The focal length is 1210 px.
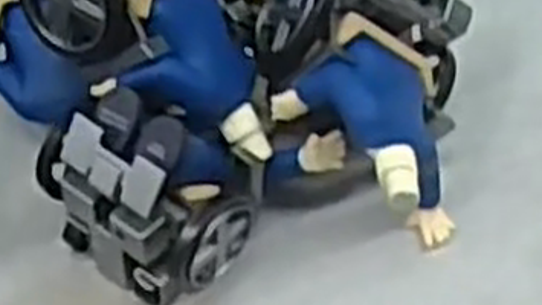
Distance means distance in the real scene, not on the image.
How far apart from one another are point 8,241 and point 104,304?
32mm

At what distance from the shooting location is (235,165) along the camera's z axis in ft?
0.944

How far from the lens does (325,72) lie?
0.912 ft

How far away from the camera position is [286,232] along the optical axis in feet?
1.009

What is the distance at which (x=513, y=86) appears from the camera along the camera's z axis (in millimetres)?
326

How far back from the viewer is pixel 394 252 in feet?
0.988

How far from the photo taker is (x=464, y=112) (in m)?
0.324

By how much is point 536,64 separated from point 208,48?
95 mm

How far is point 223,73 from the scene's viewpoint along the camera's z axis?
0.291 meters

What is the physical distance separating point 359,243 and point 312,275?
0.015 m

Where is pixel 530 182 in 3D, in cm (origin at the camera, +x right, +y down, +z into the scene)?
(6.7, 0.8, 30.7)

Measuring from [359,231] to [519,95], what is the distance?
6.0cm

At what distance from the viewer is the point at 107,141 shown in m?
0.277

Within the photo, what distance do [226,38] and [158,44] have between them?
22 millimetres

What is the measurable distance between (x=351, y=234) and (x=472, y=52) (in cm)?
6.7

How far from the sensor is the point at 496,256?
29.6 cm

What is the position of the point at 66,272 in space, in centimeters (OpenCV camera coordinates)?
(-5.1, 3.0, 30.7)

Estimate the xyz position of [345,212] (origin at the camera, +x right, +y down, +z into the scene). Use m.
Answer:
(0.019, 0.015, 0.309)
